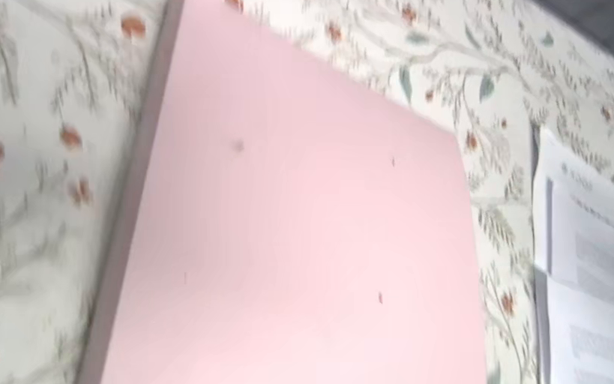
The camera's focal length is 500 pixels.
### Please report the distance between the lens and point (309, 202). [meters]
In this image, the depth of point (309, 202) is roughly 0.29 m.

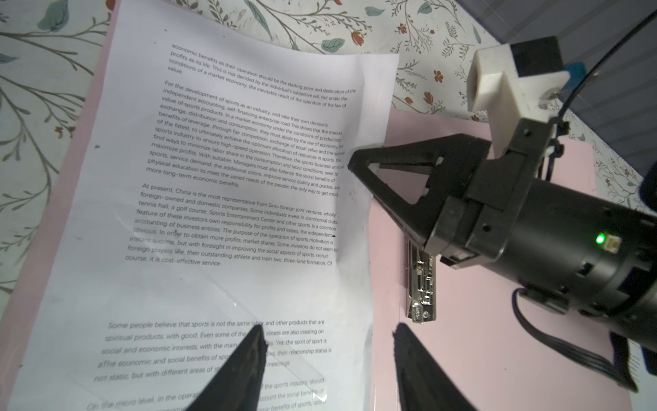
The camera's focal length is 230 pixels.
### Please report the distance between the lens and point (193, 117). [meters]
In this image, the depth of point (193, 117) is roughly 0.18 m.

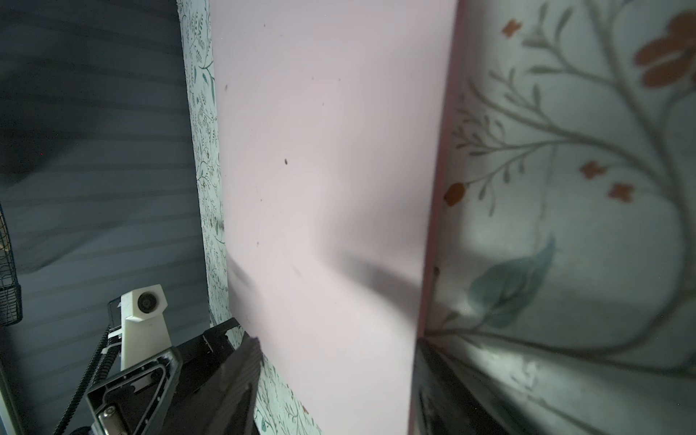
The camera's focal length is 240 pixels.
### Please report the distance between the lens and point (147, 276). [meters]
In this image, the depth of point (147, 276) is roughly 0.58 m.

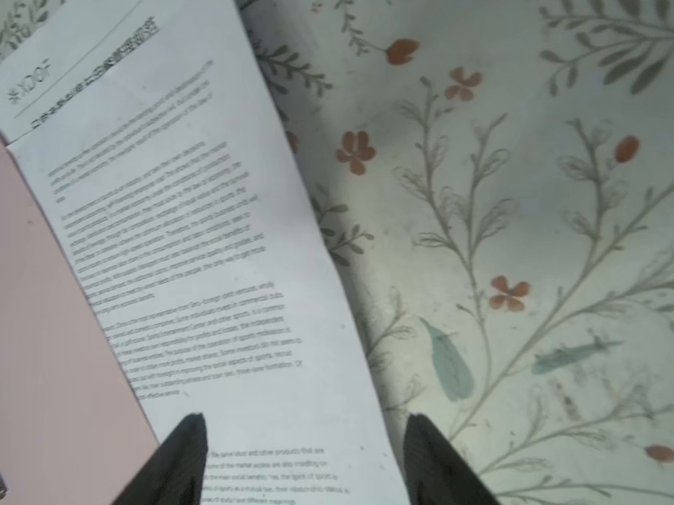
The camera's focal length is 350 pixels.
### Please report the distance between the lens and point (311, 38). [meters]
In this image, the depth of point (311, 38) is roughly 0.14 m.

